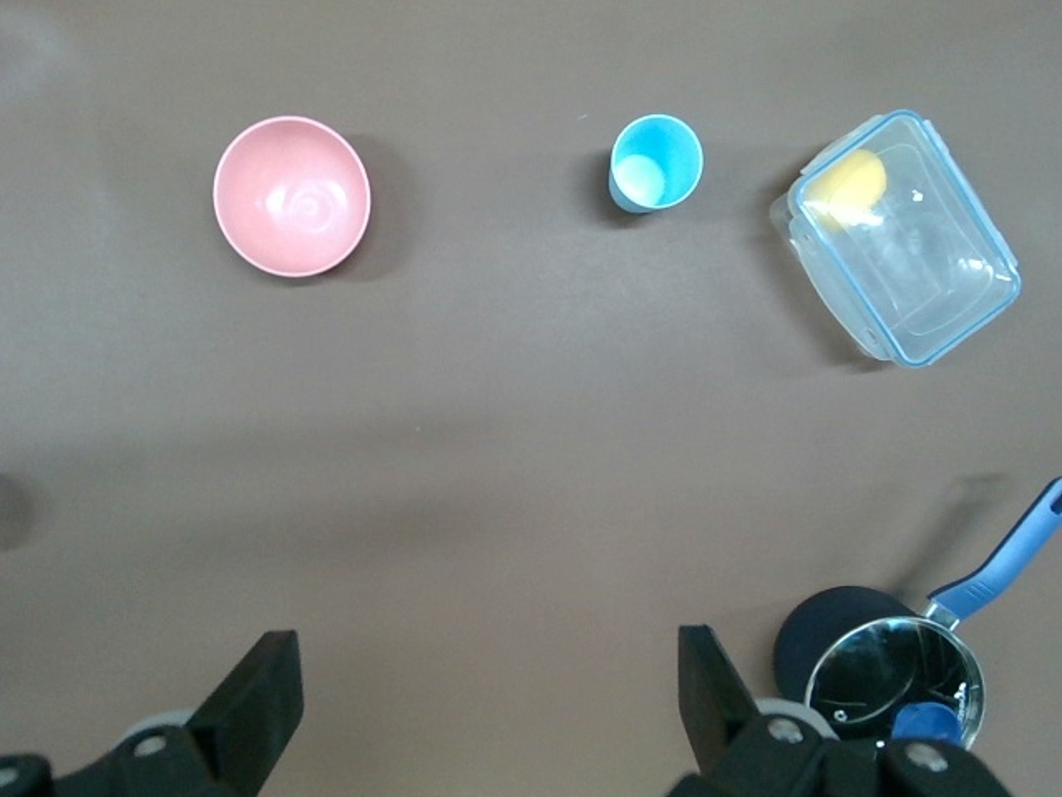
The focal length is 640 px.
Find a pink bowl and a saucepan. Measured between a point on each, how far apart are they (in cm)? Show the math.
Pink bowl: at (291, 193), depth ≈ 59.2 cm
Saucepan: at (888, 673), depth ≈ 62.6 cm
Offset across the image ≈ 73.5 cm
Depth offset = 62.6 - 59.2 = 3.4 cm
Straight-line distance = √(offset across the image² + depth offset²) = √(73.5² + 3.4²) = 73.6 cm
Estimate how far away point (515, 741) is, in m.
0.67
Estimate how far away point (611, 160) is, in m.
0.61
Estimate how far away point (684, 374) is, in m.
0.63
